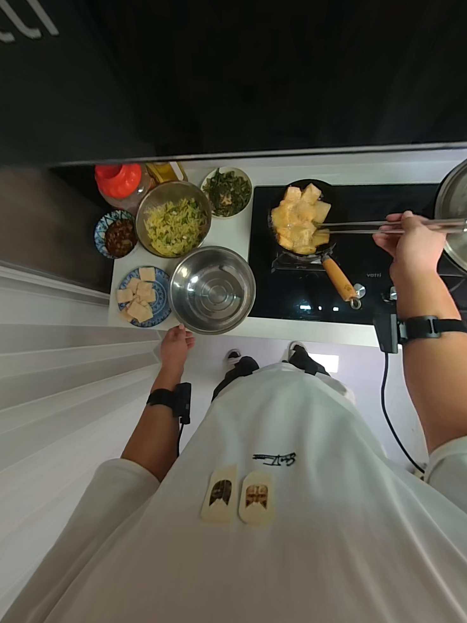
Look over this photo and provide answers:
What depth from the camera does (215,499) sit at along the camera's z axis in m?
0.220

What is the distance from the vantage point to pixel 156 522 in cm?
21.8

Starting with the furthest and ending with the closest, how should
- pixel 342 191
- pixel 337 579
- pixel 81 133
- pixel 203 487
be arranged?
pixel 342 191, pixel 81 133, pixel 203 487, pixel 337 579

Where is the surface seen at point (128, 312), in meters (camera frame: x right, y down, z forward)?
(-0.343, 0.005, 0.725)

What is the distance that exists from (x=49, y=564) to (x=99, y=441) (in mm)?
1024

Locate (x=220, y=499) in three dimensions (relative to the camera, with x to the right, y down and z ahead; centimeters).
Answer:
(-1.3, 18.5, 21.8)

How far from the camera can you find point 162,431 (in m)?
0.460

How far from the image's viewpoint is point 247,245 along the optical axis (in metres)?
0.751

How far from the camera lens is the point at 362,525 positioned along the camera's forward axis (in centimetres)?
17.5

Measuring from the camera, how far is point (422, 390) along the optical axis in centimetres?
34.8

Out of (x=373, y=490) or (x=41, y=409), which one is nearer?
(x=373, y=490)

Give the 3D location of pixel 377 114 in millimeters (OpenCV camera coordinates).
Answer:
(159, -216, 244)

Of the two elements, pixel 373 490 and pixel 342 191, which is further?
pixel 342 191

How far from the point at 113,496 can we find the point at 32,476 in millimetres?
813

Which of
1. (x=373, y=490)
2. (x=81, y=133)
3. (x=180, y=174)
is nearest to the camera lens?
(x=373, y=490)

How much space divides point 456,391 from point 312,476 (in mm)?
252

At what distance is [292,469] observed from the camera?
240 mm

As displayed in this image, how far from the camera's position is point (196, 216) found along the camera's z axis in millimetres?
765

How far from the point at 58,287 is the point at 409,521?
4.235ft

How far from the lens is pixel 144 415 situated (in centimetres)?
48.3

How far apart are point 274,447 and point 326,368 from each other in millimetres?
1290

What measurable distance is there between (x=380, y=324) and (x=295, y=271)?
361 millimetres

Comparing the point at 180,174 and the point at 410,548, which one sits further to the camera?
the point at 180,174
